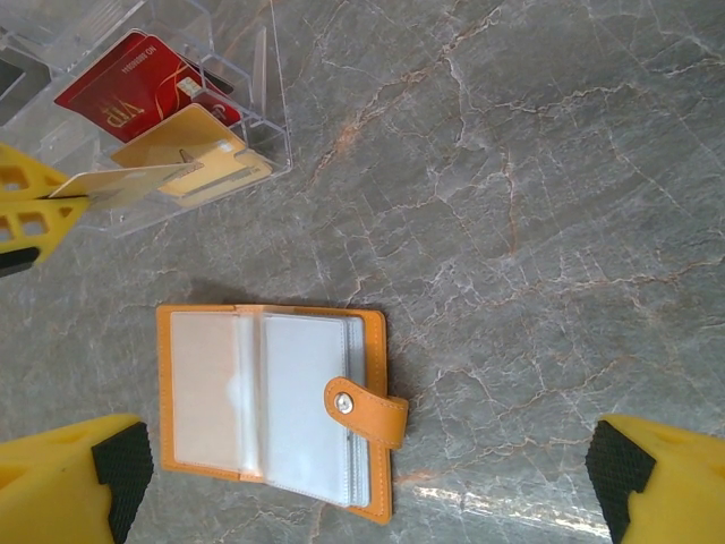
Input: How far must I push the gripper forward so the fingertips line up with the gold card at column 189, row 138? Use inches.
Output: 6.8 in
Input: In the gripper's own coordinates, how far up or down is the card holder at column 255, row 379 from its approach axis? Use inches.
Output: 3.7 in down
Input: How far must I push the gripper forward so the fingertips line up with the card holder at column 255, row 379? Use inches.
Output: 5.2 in
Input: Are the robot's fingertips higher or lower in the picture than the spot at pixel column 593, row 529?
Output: higher
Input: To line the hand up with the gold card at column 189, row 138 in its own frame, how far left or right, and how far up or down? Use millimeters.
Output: 95 mm to the left; 32 mm up
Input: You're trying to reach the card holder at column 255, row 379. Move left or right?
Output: left
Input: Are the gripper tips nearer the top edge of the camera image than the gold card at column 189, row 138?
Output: no
